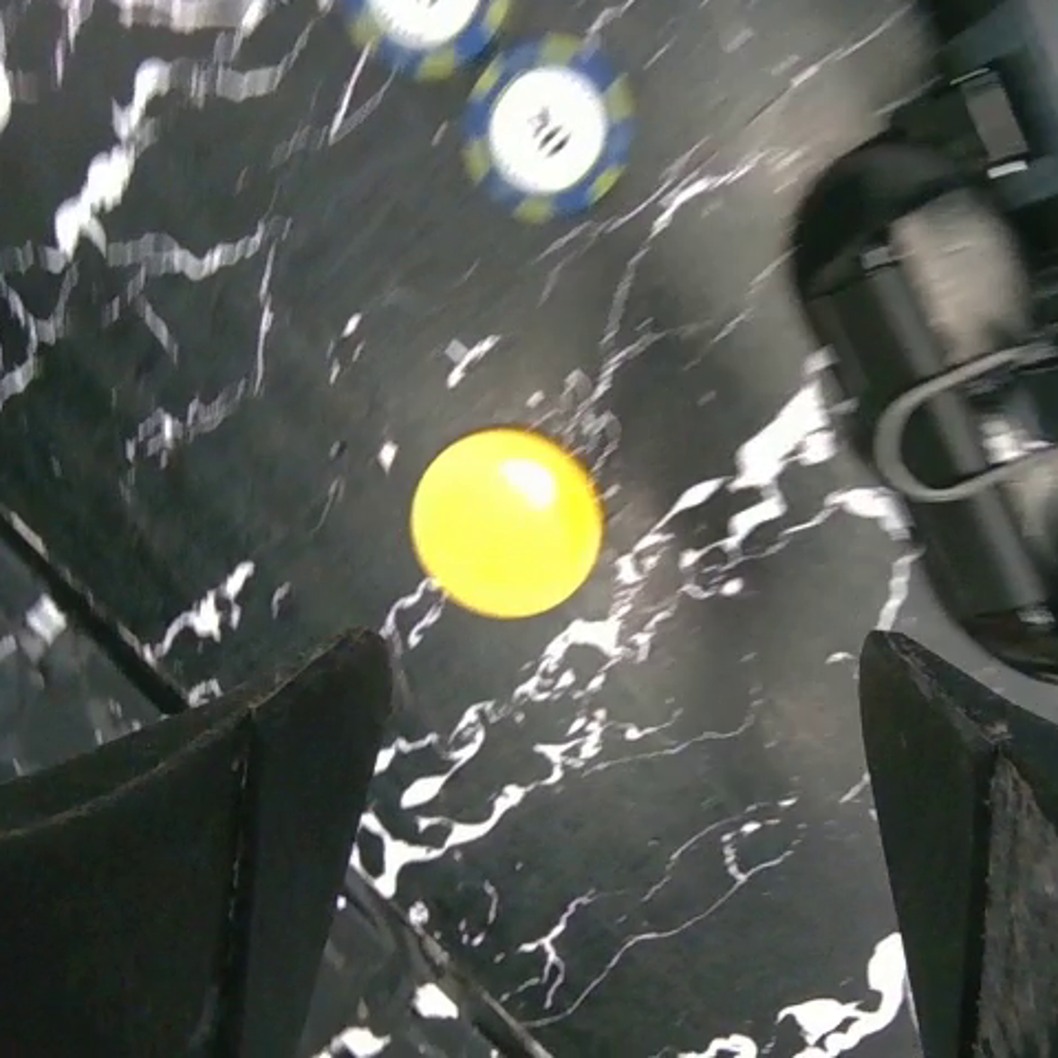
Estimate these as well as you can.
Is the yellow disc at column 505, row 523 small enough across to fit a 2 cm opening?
No
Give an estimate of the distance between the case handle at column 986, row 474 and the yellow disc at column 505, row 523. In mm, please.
121 mm or so.
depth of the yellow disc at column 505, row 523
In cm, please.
25.2 cm from the camera.
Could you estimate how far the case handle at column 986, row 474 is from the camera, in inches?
It's 8.6 in away.
